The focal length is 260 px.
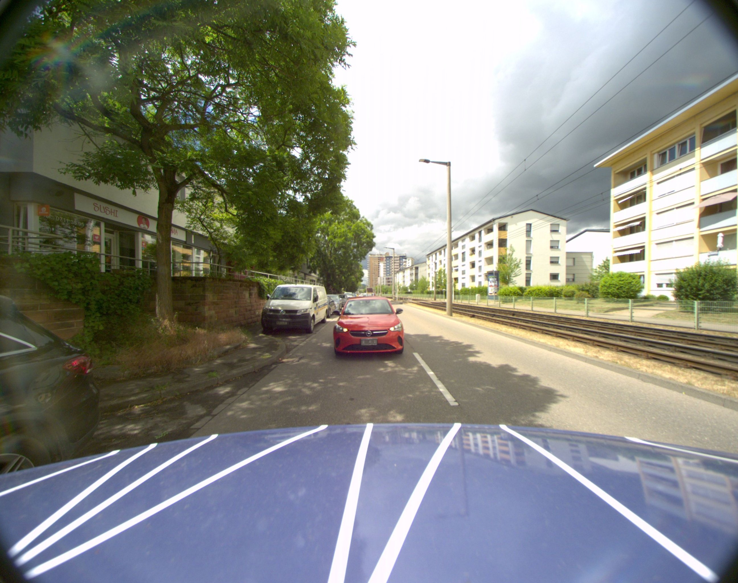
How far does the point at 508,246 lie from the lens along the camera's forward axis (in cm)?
4262

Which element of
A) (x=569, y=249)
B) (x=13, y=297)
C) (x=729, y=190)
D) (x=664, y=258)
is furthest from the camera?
(x=569, y=249)

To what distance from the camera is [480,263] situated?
48526 millimetres

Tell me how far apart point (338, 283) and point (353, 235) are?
8.04 m

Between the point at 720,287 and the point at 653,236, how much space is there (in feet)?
45.2

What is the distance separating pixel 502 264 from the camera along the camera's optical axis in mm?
42640

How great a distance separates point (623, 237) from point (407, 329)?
92.7 ft

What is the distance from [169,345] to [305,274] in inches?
1550

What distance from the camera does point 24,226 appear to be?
7005mm

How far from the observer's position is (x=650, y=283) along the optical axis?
22900 millimetres

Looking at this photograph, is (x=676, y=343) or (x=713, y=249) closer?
(x=676, y=343)

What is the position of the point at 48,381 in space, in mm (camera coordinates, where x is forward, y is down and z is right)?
(1876, 633, -2330)

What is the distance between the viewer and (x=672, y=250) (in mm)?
21213

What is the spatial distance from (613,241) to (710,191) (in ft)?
27.7

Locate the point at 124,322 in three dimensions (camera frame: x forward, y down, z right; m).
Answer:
(5.92, 0.65, -5.62)

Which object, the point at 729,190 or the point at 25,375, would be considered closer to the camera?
the point at 25,375

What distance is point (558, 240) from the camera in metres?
43.0

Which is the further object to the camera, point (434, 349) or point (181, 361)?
point (434, 349)

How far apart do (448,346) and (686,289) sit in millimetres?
15128

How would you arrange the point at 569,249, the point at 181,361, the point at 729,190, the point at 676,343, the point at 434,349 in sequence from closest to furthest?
the point at 181,361 → the point at 434,349 → the point at 676,343 → the point at 729,190 → the point at 569,249

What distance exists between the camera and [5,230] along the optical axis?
261 inches

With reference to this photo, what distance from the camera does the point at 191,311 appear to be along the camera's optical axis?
7687mm

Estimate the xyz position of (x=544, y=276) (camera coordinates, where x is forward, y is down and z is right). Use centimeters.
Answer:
(4278, -294, 2878)
